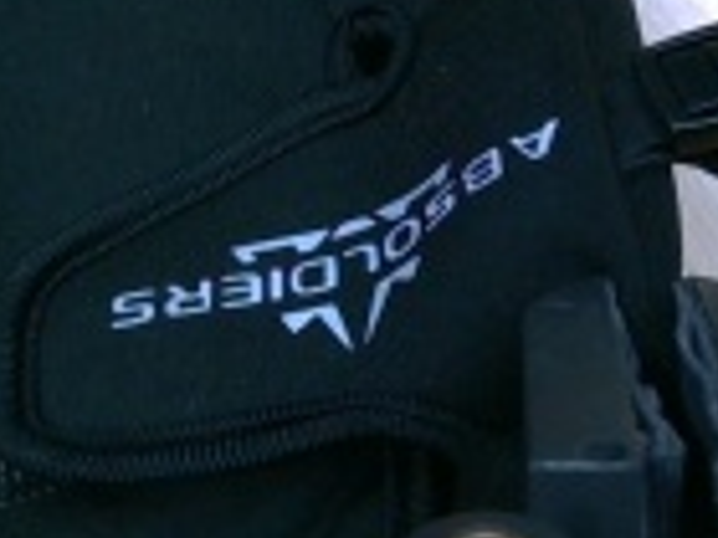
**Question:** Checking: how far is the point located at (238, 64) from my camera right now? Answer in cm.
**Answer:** The point located at (238, 64) sits about 12.1 cm away.

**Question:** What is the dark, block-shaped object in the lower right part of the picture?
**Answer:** It appears to be a finger of the gripper.

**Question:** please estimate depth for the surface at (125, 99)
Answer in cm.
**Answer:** Around 12.6 cm.

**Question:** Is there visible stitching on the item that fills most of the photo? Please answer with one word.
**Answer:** Yes

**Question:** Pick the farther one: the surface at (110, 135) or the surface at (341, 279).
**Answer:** That would be the surface at (110, 135).

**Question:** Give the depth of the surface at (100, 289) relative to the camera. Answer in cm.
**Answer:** Somewhere near 11.6 cm.

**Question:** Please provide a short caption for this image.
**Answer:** Close-up of a dark fabric item with a pale logo

